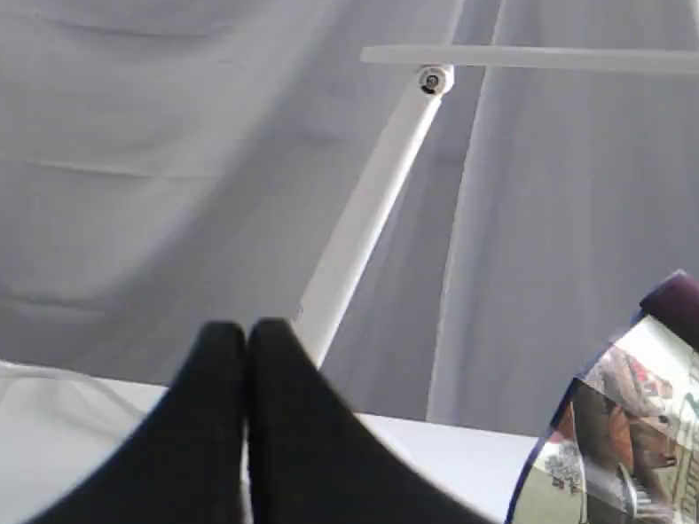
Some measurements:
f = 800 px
> Which ways, and how much each, should the gripper shift so its fingertips land on the folding fan near (673, 434)?
a) 0.221 m to the left, 0.189 m up and 0.234 m forward
b) 0.221 m to the left, 0.189 m down and 0.234 m forward
c) 0.221 m to the right, 0.189 m up and 0.234 m forward
d) 0.221 m to the right, 0.189 m down and 0.234 m forward
d) 0.221 m to the right, 0.189 m down and 0.234 m forward
